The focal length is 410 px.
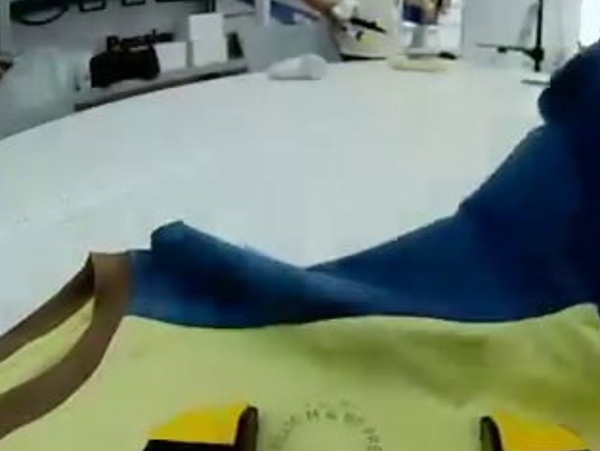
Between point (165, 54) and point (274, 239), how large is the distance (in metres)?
2.077

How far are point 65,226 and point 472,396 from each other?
0.282 meters

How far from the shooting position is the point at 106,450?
10.5cm

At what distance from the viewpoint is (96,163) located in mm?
403

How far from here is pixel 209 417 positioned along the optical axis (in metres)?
0.105

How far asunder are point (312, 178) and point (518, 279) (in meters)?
0.194

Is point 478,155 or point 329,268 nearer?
point 329,268

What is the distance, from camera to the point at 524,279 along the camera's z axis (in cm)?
14.6

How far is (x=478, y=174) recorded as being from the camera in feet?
1.012

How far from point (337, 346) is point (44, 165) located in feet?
1.496

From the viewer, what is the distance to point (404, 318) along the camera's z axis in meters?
0.143

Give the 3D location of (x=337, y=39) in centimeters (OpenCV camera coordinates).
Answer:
(11.0, -66.1, 133.2)

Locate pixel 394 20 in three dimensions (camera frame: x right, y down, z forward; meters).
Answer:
(0.328, -0.784, 1.372)

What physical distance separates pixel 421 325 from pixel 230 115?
475mm

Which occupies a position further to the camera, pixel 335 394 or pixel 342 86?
pixel 342 86

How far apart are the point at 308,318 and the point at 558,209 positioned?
109mm

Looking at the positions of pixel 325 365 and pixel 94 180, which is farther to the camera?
pixel 94 180

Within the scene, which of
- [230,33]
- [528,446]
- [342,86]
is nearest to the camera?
[528,446]

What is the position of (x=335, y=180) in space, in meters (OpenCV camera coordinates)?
(0.026, -0.034, 0.306)

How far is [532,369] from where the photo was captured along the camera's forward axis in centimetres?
11.8

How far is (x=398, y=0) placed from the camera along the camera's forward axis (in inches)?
53.73

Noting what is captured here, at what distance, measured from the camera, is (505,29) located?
435.6 centimetres

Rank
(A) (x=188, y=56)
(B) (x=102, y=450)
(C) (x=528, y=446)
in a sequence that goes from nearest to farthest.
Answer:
(C) (x=528, y=446) → (B) (x=102, y=450) → (A) (x=188, y=56)
